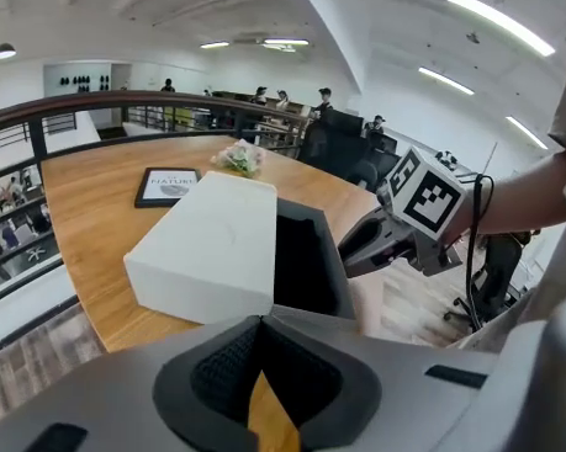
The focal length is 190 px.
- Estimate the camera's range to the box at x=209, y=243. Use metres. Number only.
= 0.187
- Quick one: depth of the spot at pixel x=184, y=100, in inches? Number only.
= 31.8
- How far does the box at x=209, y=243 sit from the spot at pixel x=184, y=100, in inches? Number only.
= 41.0
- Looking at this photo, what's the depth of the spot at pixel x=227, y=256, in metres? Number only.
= 0.181
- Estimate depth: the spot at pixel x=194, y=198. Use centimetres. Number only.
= 24.4
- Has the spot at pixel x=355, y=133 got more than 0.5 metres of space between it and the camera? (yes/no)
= Yes.
